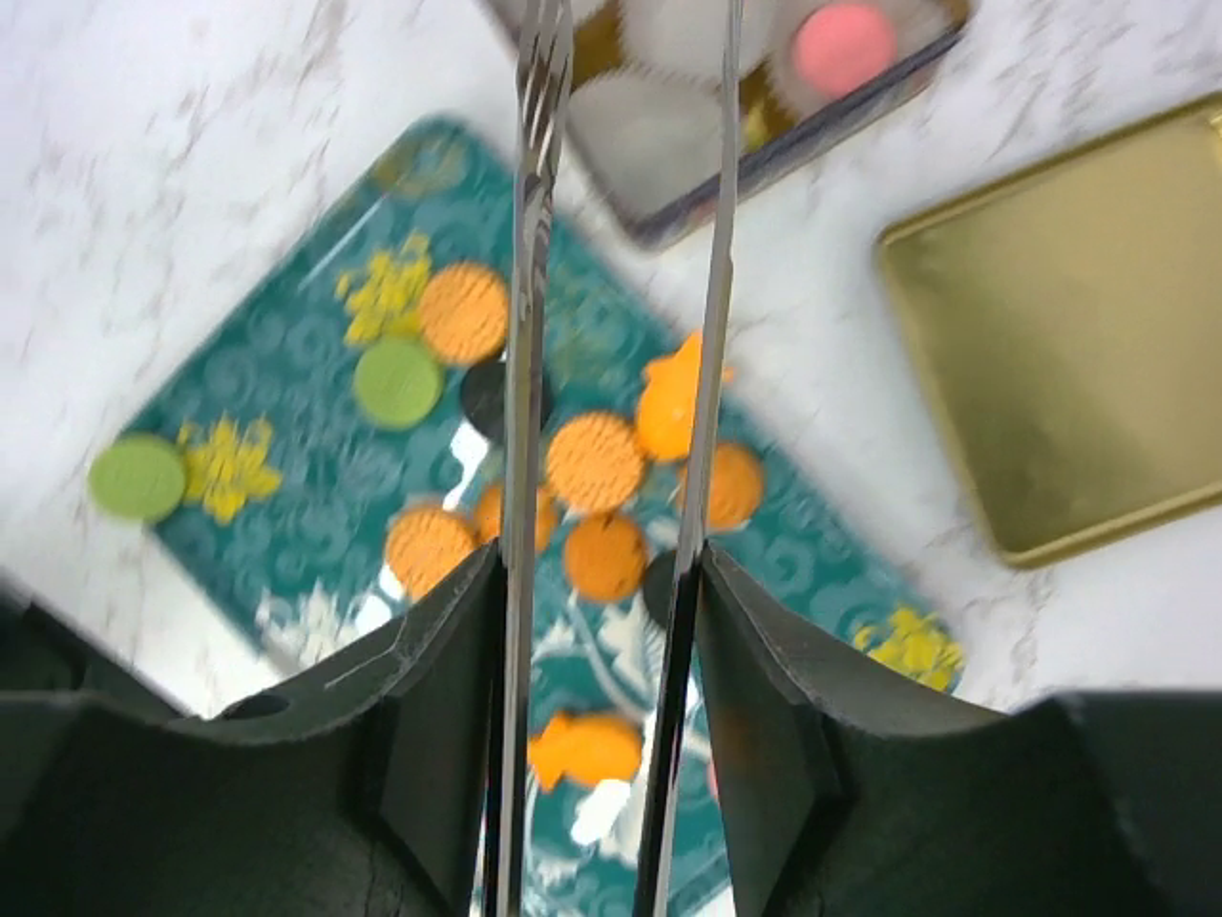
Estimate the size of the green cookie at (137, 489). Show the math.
Actual size ≈ 4.5 cm
Endpoints: (137, 434), (137, 520)
Apparent size = 520 − 434 = 86 px
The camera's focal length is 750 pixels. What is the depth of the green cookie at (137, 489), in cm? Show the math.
Distance = focal length × actual size ÷ apparent size = 750 × 4.5 ÷ 86 = 39.2 cm
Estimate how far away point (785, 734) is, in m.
0.072
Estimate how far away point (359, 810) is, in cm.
6.1
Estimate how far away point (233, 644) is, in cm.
40.2
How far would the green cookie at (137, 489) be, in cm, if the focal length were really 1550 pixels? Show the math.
Distance = focal length × actual size ÷ apparent size = 1550 × 4.5 ÷ 86 = 81.1 cm
